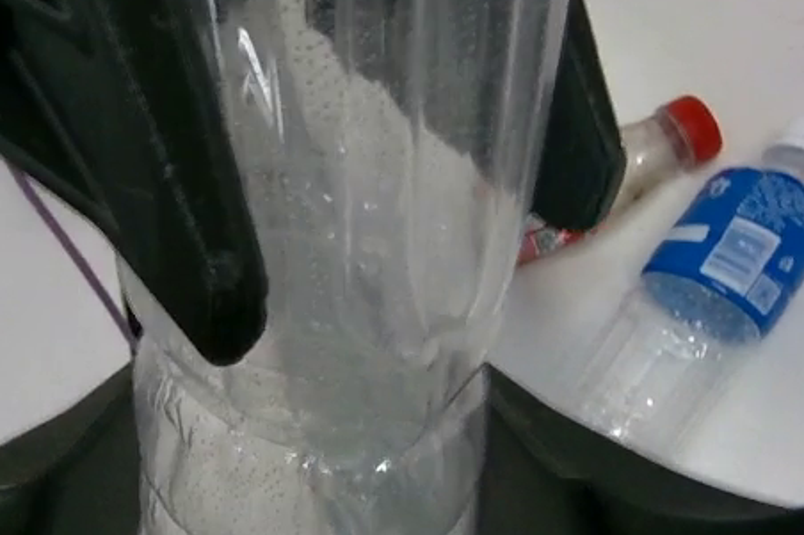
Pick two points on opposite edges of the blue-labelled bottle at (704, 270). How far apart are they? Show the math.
Physical size ≈ 6.1 cm
Edge pixels: (662, 242), (778, 319)
Apparent size = √((778 - 662)² + (319 - 242)²) = 139 px
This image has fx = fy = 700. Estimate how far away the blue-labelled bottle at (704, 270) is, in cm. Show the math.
Depth = focal length × physical size / apparent size = 700 × 6.1 / 139 = 30.7 cm
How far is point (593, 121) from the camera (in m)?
0.098
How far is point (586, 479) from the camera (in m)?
0.081
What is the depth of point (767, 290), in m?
0.320
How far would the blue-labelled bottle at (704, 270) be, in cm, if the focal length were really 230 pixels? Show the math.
Depth = focal length × physical size / apparent size = 230 × 6.1 / 139 = 10.1 cm
